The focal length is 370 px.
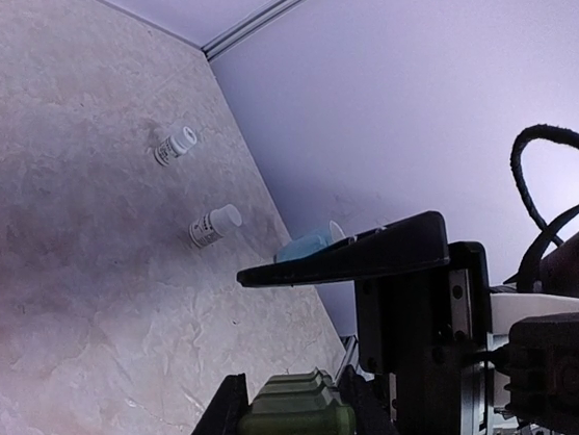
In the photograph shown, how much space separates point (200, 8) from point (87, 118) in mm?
423

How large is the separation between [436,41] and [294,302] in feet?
1.909

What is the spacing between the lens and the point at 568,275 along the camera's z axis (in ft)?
0.497

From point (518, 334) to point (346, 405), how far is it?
2.51 inches

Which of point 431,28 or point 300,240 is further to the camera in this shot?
point 431,28

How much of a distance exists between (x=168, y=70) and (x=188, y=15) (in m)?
0.178

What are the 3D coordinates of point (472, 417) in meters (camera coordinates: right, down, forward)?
(0.075, 0.082, 0.122)

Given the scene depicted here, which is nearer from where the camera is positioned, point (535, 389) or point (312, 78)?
point (535, 389)

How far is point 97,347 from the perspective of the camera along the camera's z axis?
25.0cm

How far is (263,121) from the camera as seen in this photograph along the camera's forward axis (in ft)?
2.590

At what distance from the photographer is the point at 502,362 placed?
12.7 centimetres

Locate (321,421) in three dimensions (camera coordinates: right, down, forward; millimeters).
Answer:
(7, 46, 75)

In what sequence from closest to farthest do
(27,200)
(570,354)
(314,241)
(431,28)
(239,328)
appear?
(570,354), (27,200), (239,328), (314,241), (431,28)

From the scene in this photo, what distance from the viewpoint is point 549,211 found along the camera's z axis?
24.12 inches

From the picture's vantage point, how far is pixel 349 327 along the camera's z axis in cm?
78.7

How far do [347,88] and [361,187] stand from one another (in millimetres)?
207

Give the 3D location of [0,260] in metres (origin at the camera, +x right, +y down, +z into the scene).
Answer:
(-0.205, 0.032, 0.203)

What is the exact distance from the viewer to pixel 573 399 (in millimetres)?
70

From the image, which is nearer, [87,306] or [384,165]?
[87,306]

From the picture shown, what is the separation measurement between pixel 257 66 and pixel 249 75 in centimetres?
2.7

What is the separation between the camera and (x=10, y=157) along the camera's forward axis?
239 millimetres

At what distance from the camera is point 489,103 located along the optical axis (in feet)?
2.078

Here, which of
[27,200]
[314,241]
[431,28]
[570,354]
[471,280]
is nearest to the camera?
[570,354]
